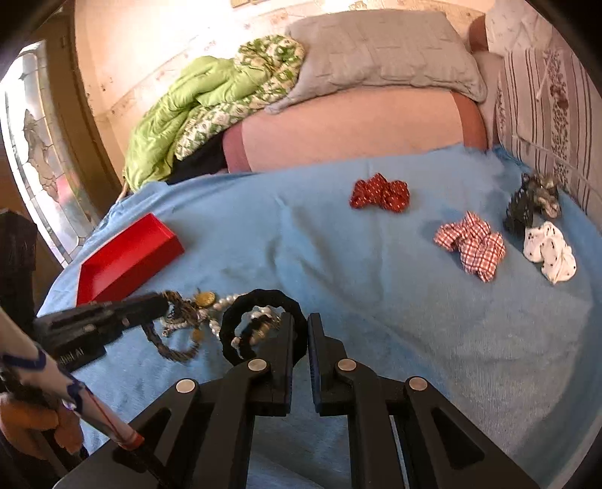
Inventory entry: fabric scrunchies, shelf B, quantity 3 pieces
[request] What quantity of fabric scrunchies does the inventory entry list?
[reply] 3 pieces
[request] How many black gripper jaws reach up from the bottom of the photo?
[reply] Two
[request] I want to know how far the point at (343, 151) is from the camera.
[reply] 558 mm
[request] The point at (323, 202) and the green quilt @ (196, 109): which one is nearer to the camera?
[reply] the point at (323, 202)
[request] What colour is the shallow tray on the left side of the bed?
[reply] Red
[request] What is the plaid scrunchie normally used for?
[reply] It is used to tie back hair.
